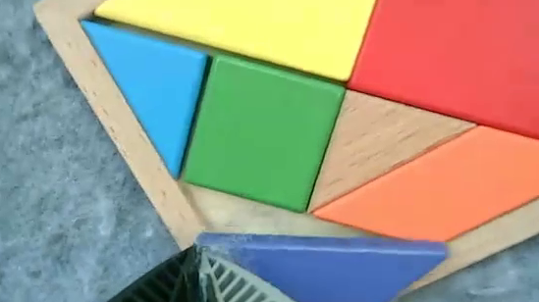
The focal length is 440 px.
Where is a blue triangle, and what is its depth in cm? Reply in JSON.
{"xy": [151, 72], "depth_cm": 11.8}
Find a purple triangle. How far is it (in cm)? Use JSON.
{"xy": [333, 269], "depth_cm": 12.2}
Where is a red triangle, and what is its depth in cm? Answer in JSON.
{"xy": [460, 28], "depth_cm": 11.0}
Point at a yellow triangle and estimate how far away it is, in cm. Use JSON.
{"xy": [274, 4], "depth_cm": 11.1}
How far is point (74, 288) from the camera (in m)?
0.15
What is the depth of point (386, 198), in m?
0.12
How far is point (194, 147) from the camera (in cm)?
12.2
